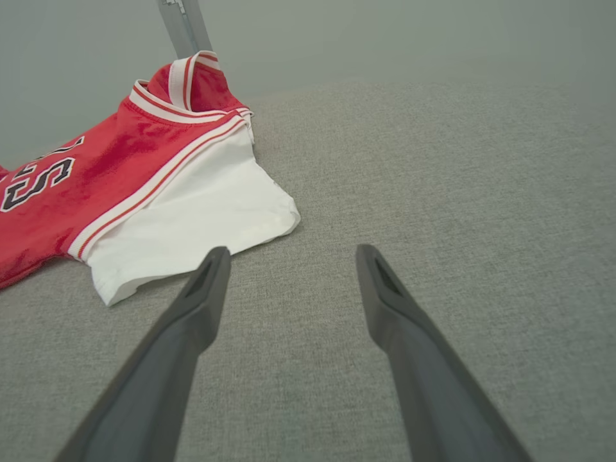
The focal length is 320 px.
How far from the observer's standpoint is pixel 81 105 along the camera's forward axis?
66.9 centimetres

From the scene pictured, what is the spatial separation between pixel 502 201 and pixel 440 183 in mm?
38

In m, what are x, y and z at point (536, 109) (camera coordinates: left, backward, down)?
(-0.193, -0.279, -0.103)

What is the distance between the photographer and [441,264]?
17.7cm

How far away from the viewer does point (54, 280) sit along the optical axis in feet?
0.65

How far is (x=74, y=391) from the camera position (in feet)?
0.49

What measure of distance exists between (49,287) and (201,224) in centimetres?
10.9

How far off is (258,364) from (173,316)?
0.09 meters

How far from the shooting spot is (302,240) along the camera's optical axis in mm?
198

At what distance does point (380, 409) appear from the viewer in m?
0.14

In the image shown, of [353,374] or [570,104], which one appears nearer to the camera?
[353,374]

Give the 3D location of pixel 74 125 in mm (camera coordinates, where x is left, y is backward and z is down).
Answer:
(553, -696, -252)

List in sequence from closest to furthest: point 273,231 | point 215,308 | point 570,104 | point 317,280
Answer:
point 215,308
point 317,280
point 273,231
point 570,104

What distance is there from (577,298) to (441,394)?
0.14m

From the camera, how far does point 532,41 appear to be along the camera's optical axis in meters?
0.67

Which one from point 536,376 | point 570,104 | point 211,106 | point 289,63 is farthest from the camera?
point 289,63

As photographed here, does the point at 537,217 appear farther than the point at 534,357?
Yes

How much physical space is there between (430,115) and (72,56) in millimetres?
724

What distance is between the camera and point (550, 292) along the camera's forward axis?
16.1 centimetres

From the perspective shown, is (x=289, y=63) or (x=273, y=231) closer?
(x=273, y=231)

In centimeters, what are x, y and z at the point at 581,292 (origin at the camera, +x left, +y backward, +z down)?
(-13.1, -15.9, 3.0)

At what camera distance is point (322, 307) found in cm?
16.7

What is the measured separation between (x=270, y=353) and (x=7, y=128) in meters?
0.93
